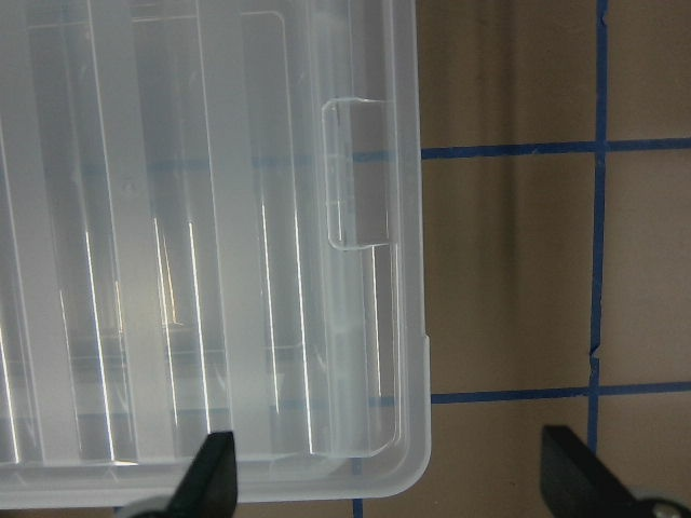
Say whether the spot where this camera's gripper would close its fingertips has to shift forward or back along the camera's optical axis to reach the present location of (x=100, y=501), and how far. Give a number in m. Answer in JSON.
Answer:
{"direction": "forward", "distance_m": 0.169}

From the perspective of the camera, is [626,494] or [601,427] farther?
[601,427]

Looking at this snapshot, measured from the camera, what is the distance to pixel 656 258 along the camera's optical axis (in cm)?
48.4

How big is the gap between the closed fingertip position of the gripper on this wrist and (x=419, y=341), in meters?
0.16

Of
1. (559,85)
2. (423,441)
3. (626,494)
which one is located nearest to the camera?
(626,494)

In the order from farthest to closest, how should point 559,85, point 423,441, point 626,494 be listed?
point 559,85, point 423,441, point 626,494

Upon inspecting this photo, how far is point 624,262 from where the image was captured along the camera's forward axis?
0.48 m

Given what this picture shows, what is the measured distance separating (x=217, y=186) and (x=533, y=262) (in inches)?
11.85

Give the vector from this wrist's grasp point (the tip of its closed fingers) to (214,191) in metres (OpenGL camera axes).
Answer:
(-0.116, 0.110, -0.232)

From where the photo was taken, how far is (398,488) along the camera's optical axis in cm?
31.4

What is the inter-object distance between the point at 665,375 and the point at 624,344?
5.5cm

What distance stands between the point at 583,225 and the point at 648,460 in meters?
0.26

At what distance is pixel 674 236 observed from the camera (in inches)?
18.94

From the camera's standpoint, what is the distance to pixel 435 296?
486 mm

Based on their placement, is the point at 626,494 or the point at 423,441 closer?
the point at 626,494

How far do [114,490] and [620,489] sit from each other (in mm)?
323

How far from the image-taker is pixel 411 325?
315 millimetres

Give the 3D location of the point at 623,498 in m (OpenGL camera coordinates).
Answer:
(0.061, -0.053, -0.110)

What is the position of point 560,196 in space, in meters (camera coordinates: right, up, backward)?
(0.201, 0.059, -0.474)

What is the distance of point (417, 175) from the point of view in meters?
0.29

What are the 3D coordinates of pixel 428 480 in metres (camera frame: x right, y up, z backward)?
(0.082, -0.227, -0.514)

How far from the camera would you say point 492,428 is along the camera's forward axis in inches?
19.94

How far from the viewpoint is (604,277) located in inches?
19.13

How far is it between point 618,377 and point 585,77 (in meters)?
0.29

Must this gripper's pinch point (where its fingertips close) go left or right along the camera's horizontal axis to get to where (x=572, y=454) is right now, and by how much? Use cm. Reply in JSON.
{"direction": "right", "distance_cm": 4.5}

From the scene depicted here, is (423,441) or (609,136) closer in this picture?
(423,441)

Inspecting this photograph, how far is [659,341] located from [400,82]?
393mm
